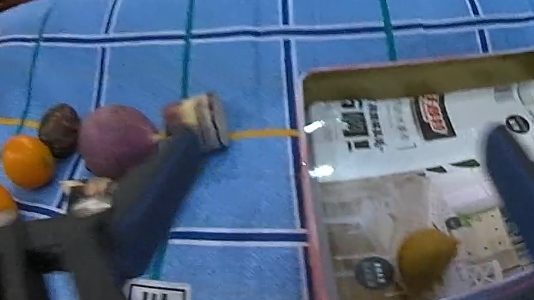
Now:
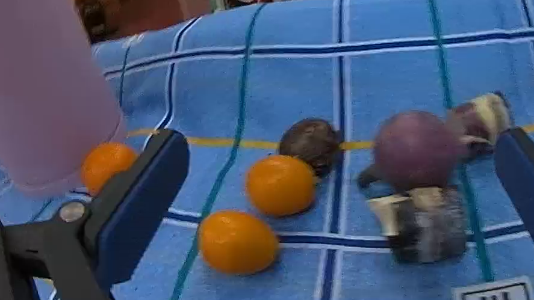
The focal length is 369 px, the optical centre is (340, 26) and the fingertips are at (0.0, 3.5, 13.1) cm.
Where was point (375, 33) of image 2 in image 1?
[137, 26]
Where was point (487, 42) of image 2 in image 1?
[235, 39]
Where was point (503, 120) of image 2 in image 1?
[203, 123]
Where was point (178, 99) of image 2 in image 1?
out of view
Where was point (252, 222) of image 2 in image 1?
[1, 190]
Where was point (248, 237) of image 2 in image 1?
out of view
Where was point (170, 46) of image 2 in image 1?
out of view
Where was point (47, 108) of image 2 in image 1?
out of view
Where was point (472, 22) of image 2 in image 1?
[225, 17]
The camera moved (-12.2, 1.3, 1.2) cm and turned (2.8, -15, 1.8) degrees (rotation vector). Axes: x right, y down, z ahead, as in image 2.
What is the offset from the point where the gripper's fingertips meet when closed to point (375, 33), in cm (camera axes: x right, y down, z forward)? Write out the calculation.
In image 1: (137, 26)
Lens distortion: too large to triangulate
Depth by eye ~ 29.8 cm
Right of the camera = (x - centre x) * depth / focal length = (375 - 340) * 29.8 / 369 = 2.8 cm
Down from the camera = (y - centre y) * depth / focal length = (33 - 26) * 29.8 / 369 = 0.6 cm
From the fingertips = (right, down, depth) - fingertips = (2.8, 0.6, 29.8) - (0.0, 3.5, 13.1) = (2.8, -2.9, 16.7) cm
Would closing now pinch that exact spot? no
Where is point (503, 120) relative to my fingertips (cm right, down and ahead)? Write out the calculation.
In image 1: (203, 123)
Lens distortion: too large to triangulate
Depth by eye ~ 20.3 cm
Right of the camera ~ 9.9 cm
Down from the camera ~ 5.7 cm
From the fingertips = (right, down, depth) - fingertips = (9.9, 5.7, 20.3) - (0.0, 3.5, 13.1) = (9.9, 2.2, 7.2) cm
Would closing now pinch that exact spot? no
